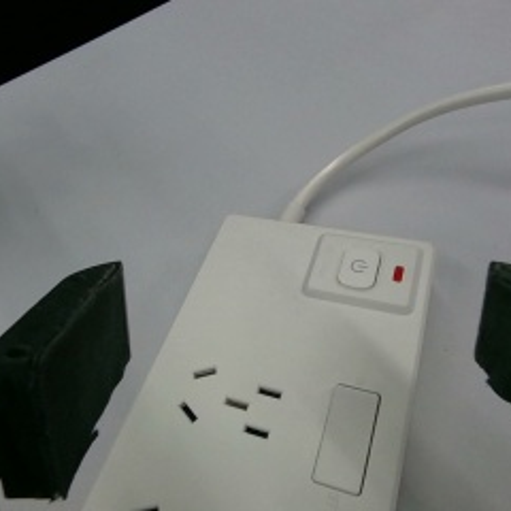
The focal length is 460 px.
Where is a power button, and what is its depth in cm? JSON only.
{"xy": [356, 275], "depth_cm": 16.3}
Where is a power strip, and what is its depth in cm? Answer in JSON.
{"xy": [267, 422], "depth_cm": 14.0}
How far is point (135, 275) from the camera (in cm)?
21.7
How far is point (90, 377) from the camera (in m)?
0.08
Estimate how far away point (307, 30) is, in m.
0.32
